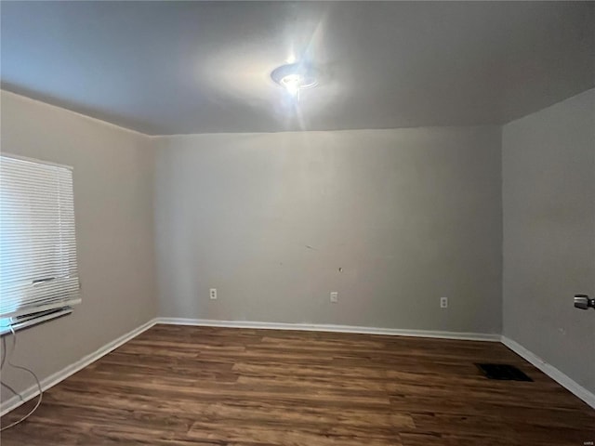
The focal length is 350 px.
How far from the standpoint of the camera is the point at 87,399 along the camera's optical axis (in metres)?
2.59

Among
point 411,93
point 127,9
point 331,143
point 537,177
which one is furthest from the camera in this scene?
point 331,143

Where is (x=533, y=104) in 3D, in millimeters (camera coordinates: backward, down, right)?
(-2842, -966, 1920)

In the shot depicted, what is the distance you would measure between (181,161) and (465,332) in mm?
3759

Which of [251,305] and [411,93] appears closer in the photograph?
[411,93]

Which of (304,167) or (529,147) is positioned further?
(304,167)

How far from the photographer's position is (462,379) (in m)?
2.86

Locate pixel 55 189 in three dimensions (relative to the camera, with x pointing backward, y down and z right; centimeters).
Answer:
(-285, -28, -198)

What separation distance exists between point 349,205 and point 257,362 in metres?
1.90

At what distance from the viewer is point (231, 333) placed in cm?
397

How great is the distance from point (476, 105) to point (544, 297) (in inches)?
68.3

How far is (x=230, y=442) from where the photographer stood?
210 cm

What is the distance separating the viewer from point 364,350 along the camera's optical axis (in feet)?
11.3

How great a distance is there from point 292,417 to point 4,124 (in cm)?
284

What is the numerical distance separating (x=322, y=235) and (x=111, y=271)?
7.35 ft

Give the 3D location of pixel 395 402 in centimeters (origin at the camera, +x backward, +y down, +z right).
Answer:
(-251, 130, 71)

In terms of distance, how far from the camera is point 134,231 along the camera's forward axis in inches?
154

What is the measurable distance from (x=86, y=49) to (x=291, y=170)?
96.4 inches

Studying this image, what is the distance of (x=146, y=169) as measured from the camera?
4.14 meters

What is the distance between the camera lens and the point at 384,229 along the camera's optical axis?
387 cm

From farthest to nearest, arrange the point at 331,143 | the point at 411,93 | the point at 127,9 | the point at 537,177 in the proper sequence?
the point at 331,143, the point at 537,177, the point at 411,93, the point at 127,9

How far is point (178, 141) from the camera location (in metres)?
4.18

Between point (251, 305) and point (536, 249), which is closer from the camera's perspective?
point (536, 249)
